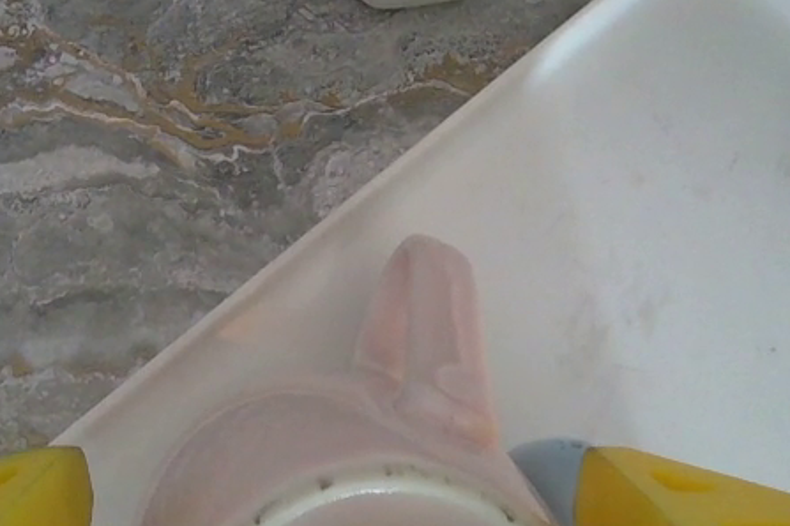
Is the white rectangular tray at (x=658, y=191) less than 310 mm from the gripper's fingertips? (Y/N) Y
